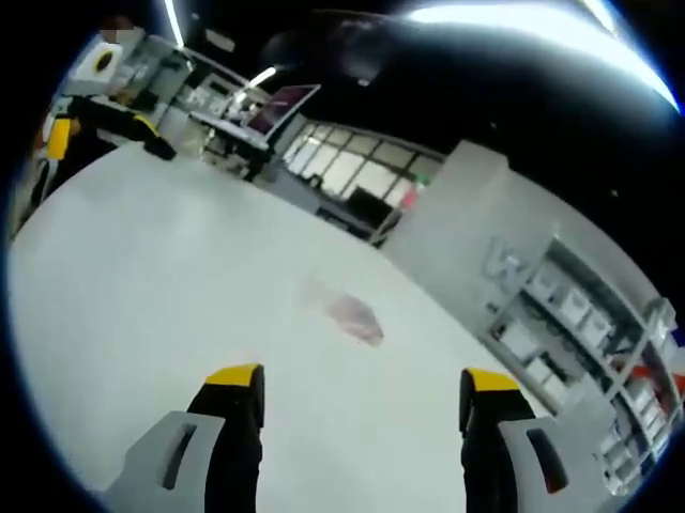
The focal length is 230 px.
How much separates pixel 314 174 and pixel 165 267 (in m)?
2.608

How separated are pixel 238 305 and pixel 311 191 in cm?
234.4

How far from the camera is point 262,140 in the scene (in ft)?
1.789

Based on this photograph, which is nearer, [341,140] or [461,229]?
[461,229]

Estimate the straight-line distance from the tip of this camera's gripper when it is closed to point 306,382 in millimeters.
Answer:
79

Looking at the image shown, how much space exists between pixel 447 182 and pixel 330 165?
3139mm

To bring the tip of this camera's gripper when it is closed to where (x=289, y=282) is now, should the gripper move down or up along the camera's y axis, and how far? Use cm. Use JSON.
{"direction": "up", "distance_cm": 3.3}

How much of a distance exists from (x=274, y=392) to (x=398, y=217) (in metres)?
2.852

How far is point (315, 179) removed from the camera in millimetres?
2502

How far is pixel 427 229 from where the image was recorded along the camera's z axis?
273.6 centimetres

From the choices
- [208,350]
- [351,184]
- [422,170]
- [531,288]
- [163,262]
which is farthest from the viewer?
[351,184]

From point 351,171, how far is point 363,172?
1.028 ft

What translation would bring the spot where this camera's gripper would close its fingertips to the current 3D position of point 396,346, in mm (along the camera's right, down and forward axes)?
(52, 72, 211)

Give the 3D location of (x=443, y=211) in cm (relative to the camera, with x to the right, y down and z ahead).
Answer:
(109.8, -69.7, 266.1)

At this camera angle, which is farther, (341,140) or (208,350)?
(341,140)

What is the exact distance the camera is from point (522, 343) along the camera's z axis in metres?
1.636

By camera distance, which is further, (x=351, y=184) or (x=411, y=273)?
(x=351, y=184)

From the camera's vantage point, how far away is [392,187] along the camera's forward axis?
3945 millimetres

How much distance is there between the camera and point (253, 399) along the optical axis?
0.070 metres

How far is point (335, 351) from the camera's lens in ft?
0.773

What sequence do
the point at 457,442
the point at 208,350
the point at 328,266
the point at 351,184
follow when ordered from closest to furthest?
the point at 208,350 < the point at 457,442 < the point at 328,266 < the point at 351,184

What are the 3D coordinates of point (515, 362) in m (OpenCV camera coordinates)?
(1.442, 0.879, 1.554)

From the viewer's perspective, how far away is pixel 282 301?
252 millimetres

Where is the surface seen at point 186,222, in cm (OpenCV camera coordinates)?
(-22.6, -5.8, 23.7)

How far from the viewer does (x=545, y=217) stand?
6.415ft

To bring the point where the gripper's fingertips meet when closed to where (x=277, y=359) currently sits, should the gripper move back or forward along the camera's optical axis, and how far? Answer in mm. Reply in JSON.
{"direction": "forward", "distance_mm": 44}

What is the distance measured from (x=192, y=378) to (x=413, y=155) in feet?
14.529
